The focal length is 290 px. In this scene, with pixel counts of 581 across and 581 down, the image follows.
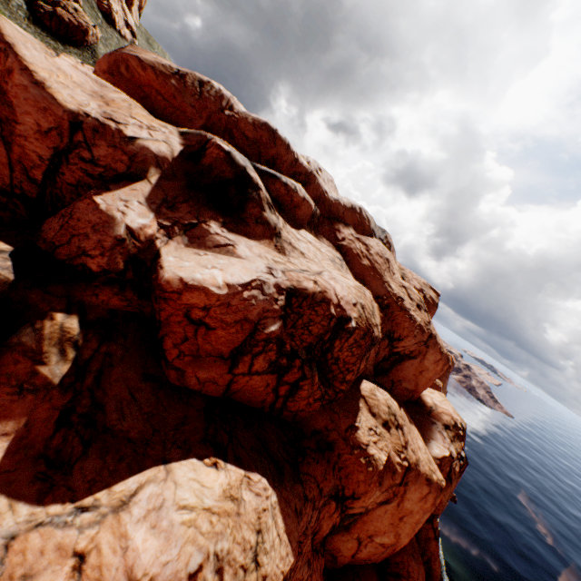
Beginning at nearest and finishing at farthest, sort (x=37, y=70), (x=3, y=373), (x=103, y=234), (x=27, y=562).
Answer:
(x=27, y=562), (x=3, y=373), (x=103, y=234), (x=37, y=70)

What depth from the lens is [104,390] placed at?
12.9m

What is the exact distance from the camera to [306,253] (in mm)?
23016

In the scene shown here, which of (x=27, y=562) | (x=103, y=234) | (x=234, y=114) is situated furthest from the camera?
(x=234, y=114)

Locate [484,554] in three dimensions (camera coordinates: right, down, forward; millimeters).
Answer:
(28335, 38554, 42469)

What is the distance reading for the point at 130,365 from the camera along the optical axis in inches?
569

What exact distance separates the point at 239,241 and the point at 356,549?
26198 mm

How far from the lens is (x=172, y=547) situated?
9.63 meters

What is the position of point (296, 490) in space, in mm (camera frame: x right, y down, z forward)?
(316, 10724, 15562)

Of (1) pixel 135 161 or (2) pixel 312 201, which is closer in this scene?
(1) pixel 135 161

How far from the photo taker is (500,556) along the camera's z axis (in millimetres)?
44094

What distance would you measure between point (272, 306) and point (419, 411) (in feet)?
98.8

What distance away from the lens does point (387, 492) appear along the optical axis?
2142cm

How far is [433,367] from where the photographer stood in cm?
3641

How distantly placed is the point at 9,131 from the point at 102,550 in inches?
805

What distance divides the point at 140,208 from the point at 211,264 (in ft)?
17.0

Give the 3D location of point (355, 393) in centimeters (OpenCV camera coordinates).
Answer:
(515, 818, 2306)

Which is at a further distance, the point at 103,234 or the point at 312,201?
the point at 312,201

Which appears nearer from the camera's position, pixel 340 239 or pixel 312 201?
pixel 312 201

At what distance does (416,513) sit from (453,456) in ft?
38.2

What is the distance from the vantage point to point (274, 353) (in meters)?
16.4

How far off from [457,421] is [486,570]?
72.6 feet

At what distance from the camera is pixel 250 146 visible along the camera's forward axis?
1039 inches
